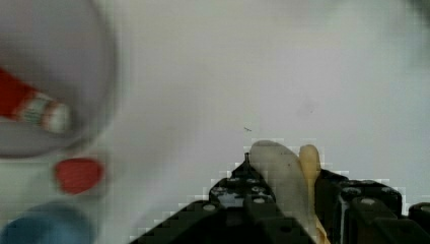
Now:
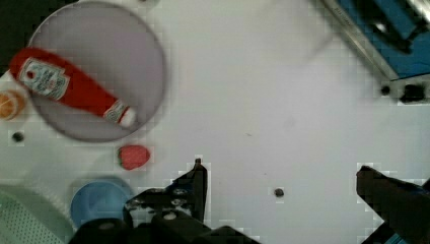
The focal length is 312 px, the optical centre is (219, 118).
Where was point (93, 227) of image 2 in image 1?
on the gripper
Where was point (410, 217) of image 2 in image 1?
on the gripper
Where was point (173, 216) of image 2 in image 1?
on the gripper
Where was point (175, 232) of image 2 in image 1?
on the gripper
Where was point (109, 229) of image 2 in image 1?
on the gripper
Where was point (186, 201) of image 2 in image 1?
on the gripper
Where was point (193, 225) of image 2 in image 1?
on the gripper
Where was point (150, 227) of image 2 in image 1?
on the gripper
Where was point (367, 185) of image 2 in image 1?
on the gripper
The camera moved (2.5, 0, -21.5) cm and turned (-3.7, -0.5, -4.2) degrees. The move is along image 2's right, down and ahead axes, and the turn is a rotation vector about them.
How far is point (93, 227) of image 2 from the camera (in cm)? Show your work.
Match in image 1: it moves with the camera, so can't triangulate
Depth by eye ≈ 9.2 cm
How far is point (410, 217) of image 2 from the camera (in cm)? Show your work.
Match in image 1: it moves with the camera, so can't triangulate
Depth by eye ≈ 12.3 cm
